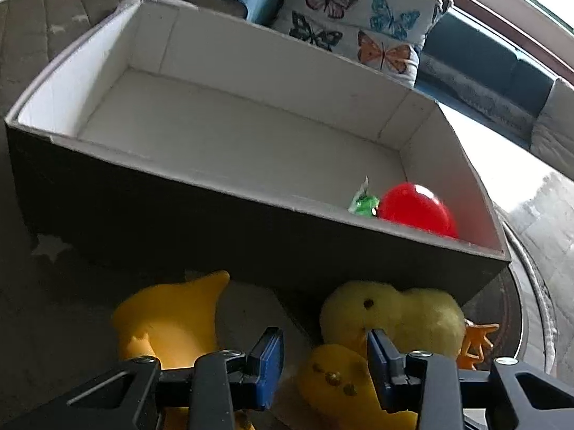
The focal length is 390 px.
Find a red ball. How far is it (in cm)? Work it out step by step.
Position in the image: (417, 209)
Edge pixels: (382, 197), (453, 217)
Apparent size = sqrt((453 - 382)^2 + (217 - 197)^2) = 74 px
Physical size ≈ 4.6 cm
Depth = focal length * physical size / apparent size = 390 * 4.6 / 74 = 24.2 cm
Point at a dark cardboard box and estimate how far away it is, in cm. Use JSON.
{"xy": [240, 231], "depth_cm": 17.5}
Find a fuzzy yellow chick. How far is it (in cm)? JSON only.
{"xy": [409, 310], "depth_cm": 18.5}
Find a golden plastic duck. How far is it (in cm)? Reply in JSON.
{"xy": [340, 391], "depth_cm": 15.6}
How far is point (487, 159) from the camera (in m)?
0.481
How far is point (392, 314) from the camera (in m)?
0.183
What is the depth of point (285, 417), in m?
0.172
